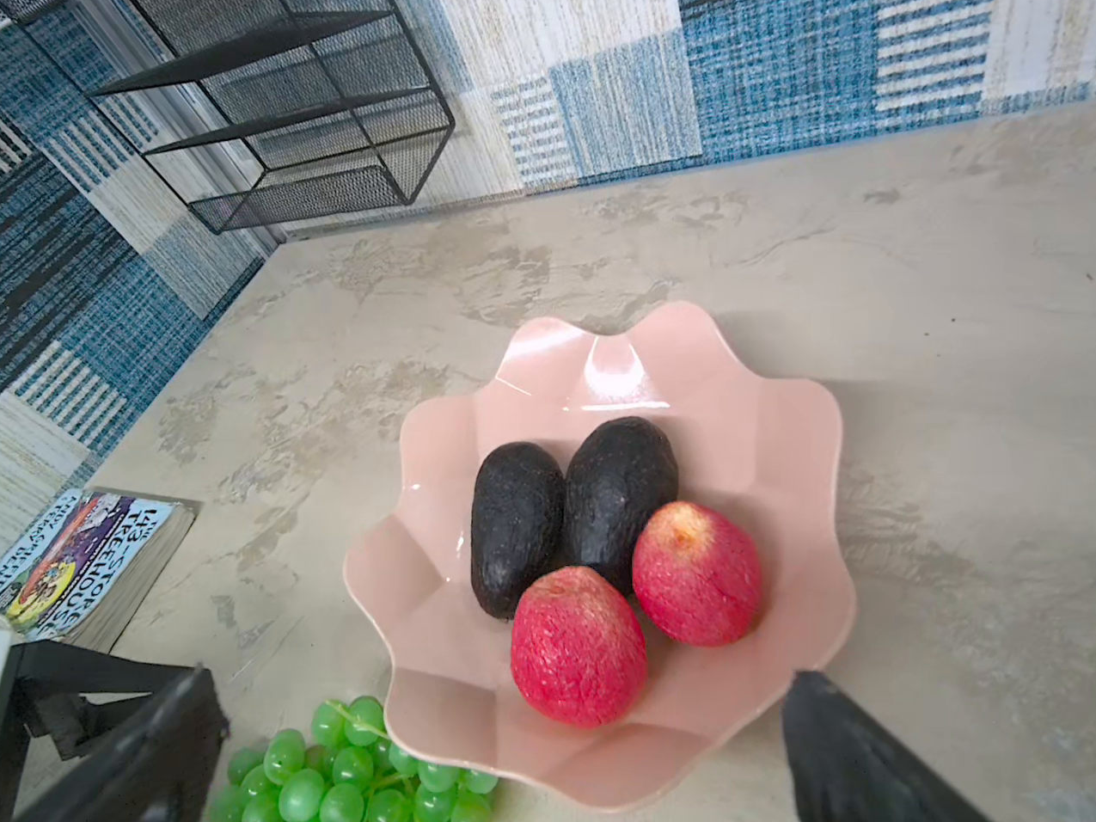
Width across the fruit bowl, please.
I'd put it at 241 millimeters.

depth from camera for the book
The camera is 478 millimeters from the book.

